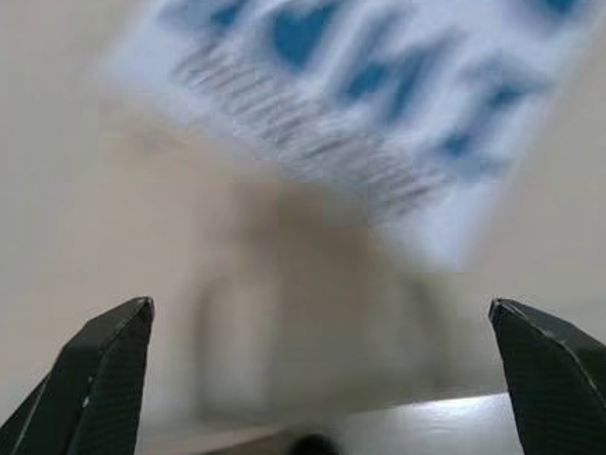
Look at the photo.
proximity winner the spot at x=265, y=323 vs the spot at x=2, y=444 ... The spot at x=2, y=444.
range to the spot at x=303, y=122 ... 16cm.
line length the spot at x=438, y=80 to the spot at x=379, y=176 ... 3cm.
